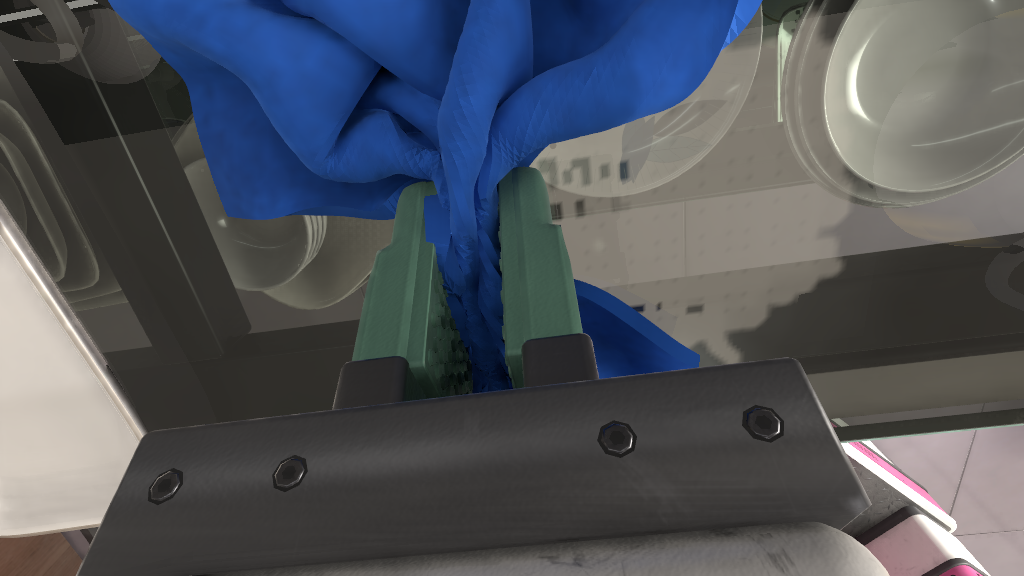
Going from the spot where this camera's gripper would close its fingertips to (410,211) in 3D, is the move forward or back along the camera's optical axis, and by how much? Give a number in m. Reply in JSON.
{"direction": "back", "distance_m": 0.021}

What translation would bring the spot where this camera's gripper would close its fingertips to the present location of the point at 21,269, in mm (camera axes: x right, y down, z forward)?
(-123, 10, 1)

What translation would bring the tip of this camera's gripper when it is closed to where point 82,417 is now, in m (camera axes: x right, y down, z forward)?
(-0.136, 0.058, 0.033)

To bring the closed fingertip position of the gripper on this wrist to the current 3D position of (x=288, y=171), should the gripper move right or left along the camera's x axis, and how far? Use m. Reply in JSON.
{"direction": "left", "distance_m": 0.050}

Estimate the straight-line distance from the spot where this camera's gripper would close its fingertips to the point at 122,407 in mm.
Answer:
125

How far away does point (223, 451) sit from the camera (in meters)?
0.069

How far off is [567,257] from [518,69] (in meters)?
0.040

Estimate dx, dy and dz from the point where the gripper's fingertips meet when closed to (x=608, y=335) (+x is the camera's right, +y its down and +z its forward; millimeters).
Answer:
(36, 29, 17)

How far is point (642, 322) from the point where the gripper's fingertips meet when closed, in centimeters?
5.2

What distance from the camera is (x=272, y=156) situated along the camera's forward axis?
125mm

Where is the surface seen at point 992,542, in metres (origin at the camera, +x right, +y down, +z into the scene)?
(1.542, 0.816, 1.577)

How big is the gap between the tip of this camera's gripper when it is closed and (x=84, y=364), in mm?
135

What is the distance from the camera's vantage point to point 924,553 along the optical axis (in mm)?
1088

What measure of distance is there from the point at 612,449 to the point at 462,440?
0.019 metres

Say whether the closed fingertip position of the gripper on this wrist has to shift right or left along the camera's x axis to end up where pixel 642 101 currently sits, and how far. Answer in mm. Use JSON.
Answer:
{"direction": "right", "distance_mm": 32}

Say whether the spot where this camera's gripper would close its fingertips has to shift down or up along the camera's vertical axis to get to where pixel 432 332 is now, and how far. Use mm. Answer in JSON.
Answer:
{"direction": "down", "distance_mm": 23}

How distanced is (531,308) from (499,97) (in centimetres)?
4.3

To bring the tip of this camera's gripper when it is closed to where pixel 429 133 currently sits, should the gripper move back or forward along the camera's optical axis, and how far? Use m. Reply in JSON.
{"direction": "back", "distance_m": 0.020}

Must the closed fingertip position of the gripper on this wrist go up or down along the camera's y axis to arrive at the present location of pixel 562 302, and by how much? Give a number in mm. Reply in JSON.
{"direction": "down", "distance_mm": 17}

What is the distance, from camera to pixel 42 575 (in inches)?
61.66
